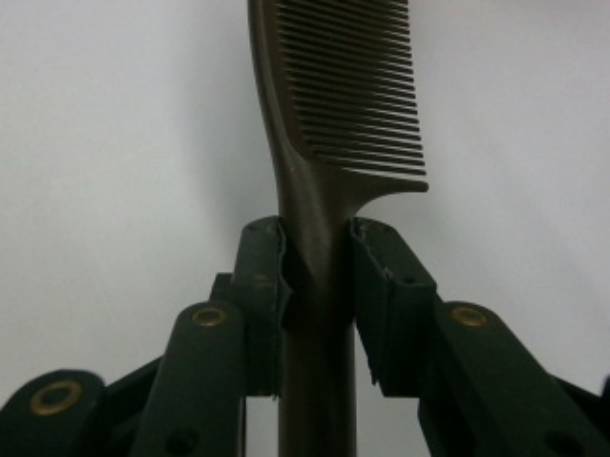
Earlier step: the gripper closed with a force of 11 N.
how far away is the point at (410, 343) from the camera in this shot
0.075 meters.
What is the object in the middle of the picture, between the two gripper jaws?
It is a comb.
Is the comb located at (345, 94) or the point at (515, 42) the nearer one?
The comb located at (345, 94).
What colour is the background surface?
The background surface is a pale greyish white.
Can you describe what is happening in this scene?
A robot gripper holds a dark comb by its handle between two jaws. The comb's teeth point to the right and its top runs out of view. The background is a plain, pale surface.
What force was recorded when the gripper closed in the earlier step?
The gripper closed with a force of 11 N.
